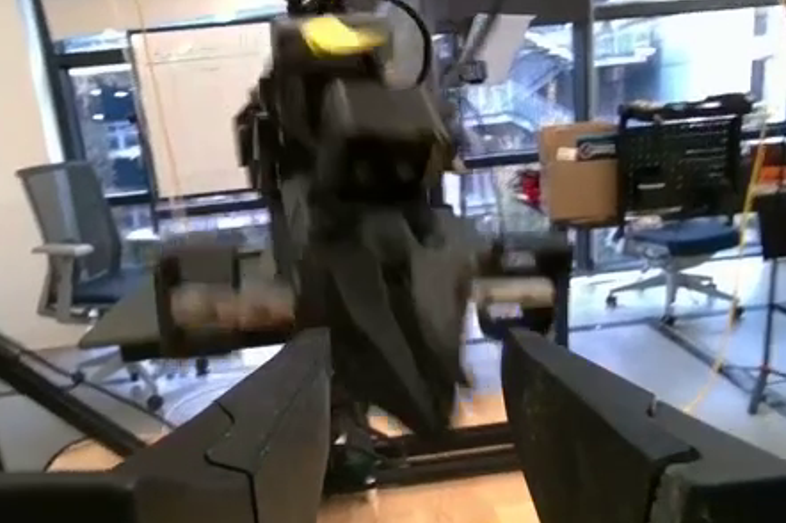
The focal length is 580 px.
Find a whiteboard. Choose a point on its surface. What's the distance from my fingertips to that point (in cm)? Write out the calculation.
Where the fingertips would meet: at (426, 350), depth ≈ 10.9 cm
Whiteboard: at (207, 59), depth ≈ 304.4 cm
Forward = object depth - fingertip depth = 304.4 - 10.9 = 293.5 cm
Right of the fingertips ≈ -87.7 cm
Down from the fingertips ≈ -103.8 cm
Total distance = √(forward² + right² + down²) = √(293.5² + (-87.7)² + (-103.8)²) = 323.4 cm
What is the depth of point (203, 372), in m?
2.979
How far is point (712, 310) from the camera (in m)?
3.212
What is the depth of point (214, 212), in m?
3.225
